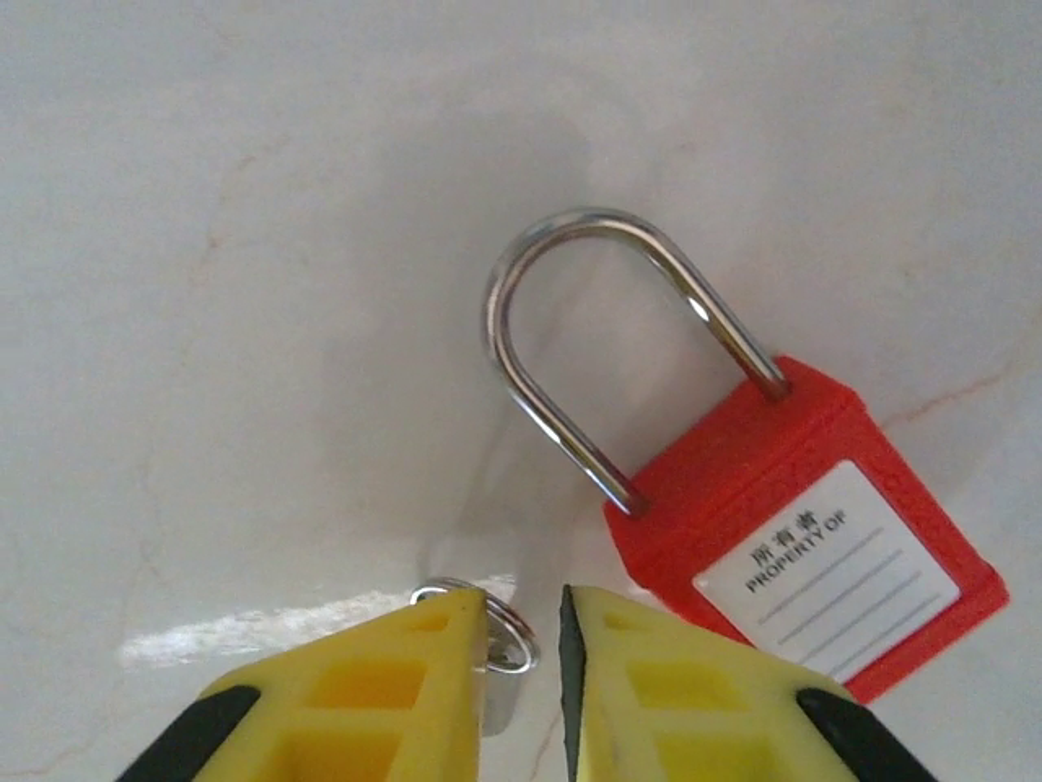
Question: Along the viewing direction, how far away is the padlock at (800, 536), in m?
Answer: It's 0.088 m away.

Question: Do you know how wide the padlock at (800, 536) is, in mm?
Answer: Probably around 38 mm.

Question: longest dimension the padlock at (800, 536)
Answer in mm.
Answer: I'd put the padlock at (800, 536) at 87 mm.

